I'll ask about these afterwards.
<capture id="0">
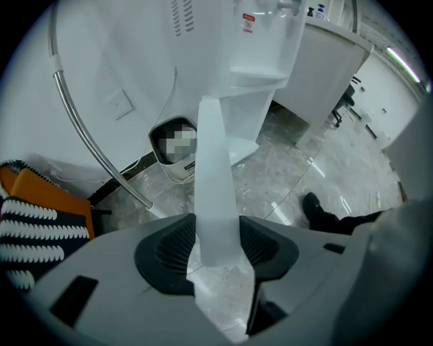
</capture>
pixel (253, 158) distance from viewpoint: 59cm
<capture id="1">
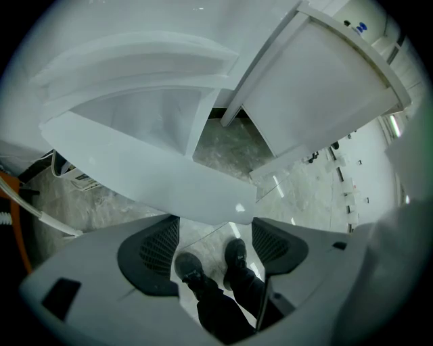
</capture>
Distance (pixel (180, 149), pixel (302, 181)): 115cm
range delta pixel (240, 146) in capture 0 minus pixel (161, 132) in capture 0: 12cm
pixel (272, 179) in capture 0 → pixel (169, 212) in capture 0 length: 57cm
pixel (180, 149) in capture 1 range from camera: 40cm
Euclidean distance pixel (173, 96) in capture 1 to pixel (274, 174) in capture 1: 78cm
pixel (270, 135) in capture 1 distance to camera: 45cm
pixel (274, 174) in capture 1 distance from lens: 71cm
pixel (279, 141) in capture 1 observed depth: 43cm
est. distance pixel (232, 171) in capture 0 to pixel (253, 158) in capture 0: 16cm
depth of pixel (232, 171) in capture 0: 55cm
